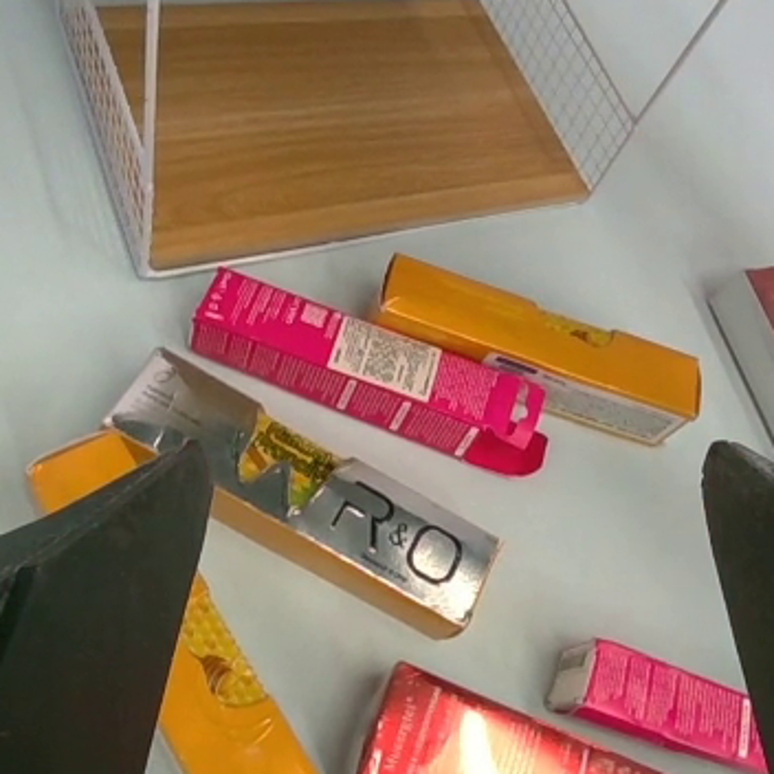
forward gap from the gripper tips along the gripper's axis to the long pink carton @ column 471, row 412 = 18.4 cm.
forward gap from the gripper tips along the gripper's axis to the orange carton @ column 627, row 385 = 20.9 cm.
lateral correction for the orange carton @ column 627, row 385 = 9.3 cm right.
